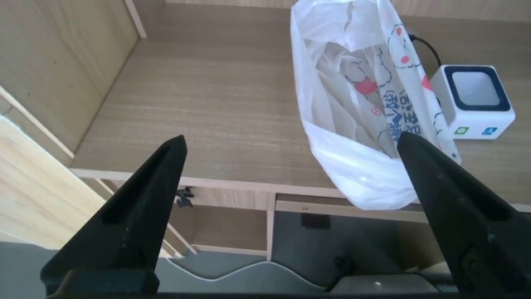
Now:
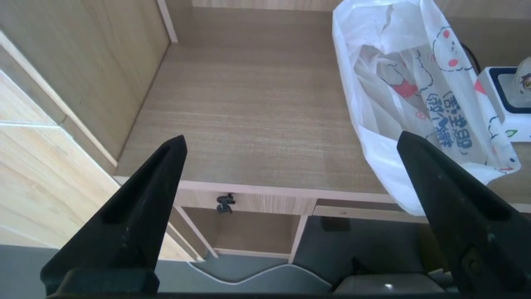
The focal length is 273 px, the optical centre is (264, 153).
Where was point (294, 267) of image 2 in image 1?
[273, 264]
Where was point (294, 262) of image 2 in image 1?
[272, 260]
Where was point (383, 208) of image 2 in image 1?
[339, 203]
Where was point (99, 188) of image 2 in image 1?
[59, 181]
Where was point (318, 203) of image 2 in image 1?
[277, 198]
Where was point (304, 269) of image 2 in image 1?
[284, 267]
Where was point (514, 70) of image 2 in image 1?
[469, 68]
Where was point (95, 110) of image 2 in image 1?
[48, 102]
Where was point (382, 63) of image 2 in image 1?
[347, 60]
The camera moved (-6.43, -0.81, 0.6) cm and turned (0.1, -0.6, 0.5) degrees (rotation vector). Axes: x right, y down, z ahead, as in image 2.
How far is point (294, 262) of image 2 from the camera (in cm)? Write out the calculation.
Same point in image 1: (272, 260)
Lens distortion: small
Without the rotation = (272, 260) rotated by (-0.1, 0.6, -0.5) degrees = (276, 261)
Disparity in x = 276 - 294 = -18 px
Pixels from centre = 276 - 264 = 12 px
Depth = (focal length · move right - pixels from centre · move ahead) / disparity = (273 · (-6.43) - 12 · 0.6) / (-18) = (-1755.39 - 7.2) / (-18) = -1762.59 / (-18) = 97.9 cm
